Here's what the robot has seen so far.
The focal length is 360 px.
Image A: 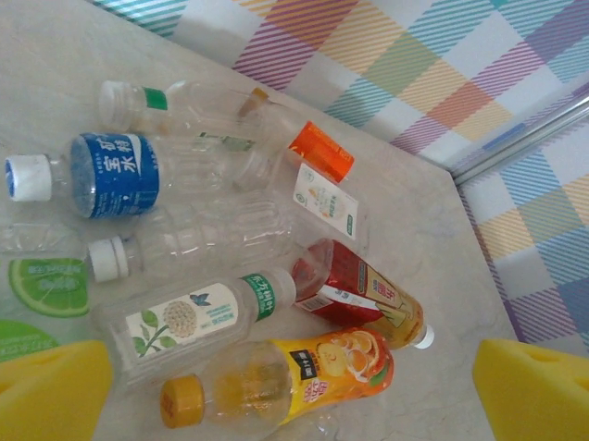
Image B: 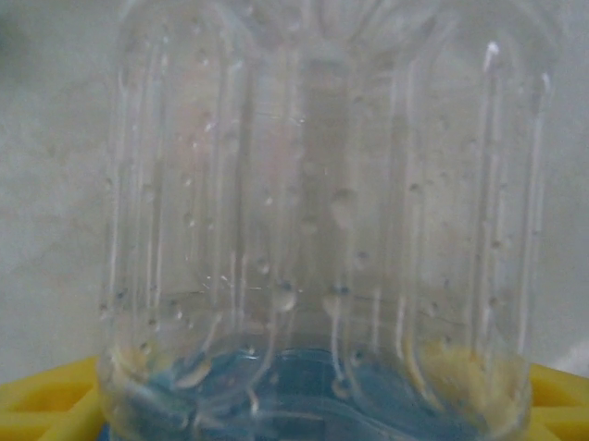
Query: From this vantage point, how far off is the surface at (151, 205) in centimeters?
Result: 9.4 cm
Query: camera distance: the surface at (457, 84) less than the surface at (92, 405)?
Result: no
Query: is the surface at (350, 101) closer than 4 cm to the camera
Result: no
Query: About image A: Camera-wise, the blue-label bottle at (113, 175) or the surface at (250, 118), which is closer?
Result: the blue-label bottle at (113, 175)
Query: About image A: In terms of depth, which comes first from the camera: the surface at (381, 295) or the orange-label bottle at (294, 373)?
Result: the orange-label bottle at (294, 373)
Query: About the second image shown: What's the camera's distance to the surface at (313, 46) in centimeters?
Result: 9.6 cm
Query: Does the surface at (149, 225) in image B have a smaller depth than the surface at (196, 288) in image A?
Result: yes
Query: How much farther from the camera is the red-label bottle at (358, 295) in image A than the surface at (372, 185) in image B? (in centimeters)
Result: 24.6 cm
